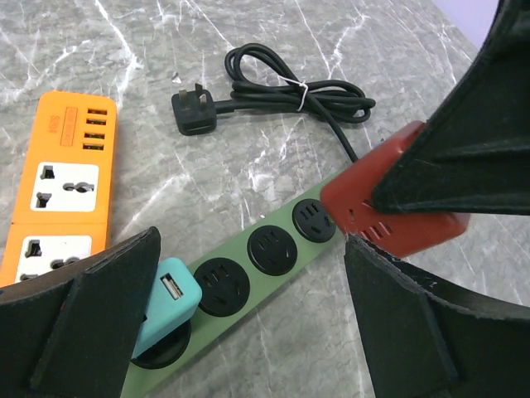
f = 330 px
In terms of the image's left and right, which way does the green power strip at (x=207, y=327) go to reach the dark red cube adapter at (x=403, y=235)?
right
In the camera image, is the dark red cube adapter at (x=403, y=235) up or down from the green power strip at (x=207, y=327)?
up
